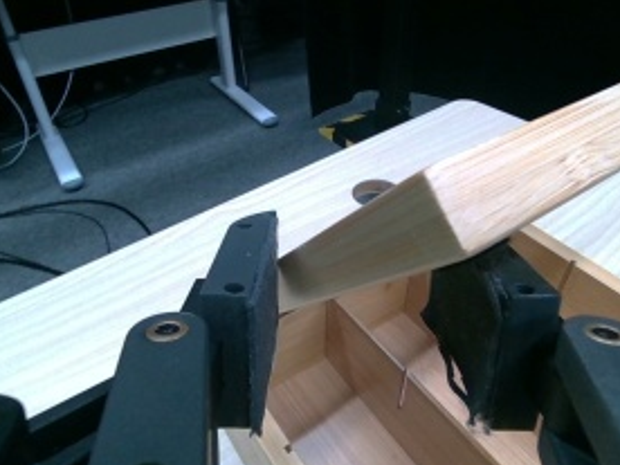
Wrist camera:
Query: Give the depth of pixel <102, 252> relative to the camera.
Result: 134.6 centimeters
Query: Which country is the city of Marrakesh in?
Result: Morocco.
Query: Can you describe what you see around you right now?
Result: My black gripper fingers are around a light wooden piece, just above an open wooden box with divided compartments. The box is on a pale wood-grain table with a round hole in its top. Behind it are a grey carpeted floor, some cables and the metal legs of another table.
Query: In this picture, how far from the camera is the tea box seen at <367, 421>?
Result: 30.1 centimeters
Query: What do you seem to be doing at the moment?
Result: Handling a wooden piece over a divided box.
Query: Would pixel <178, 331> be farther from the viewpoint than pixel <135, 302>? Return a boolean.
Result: False
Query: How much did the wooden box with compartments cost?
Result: I can't tell its price by looking.
